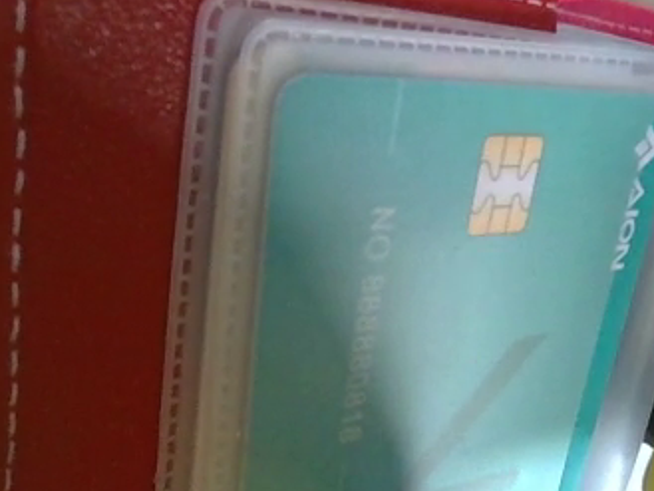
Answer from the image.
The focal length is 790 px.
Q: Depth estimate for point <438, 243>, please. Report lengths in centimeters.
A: Approx. 8.3cm
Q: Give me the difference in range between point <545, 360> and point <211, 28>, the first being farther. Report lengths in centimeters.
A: Approx. 3.3cm
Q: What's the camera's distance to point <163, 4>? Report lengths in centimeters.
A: Approx. 6.4cm
